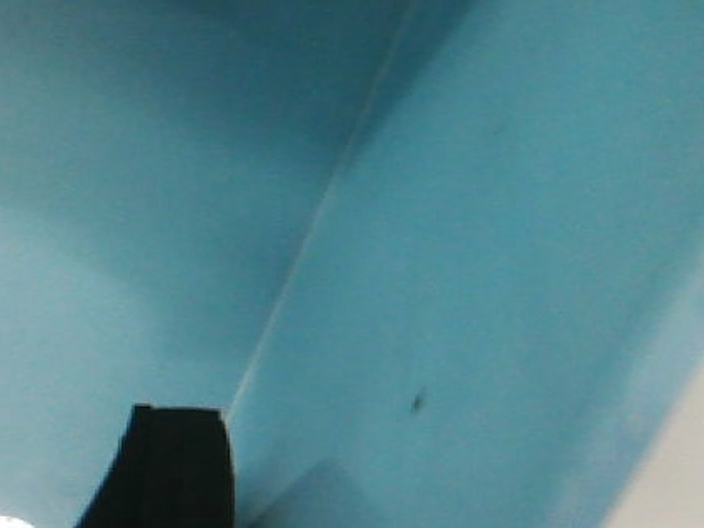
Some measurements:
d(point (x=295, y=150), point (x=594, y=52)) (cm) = 8.9
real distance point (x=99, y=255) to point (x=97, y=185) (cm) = 1.9
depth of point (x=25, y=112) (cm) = 17.9
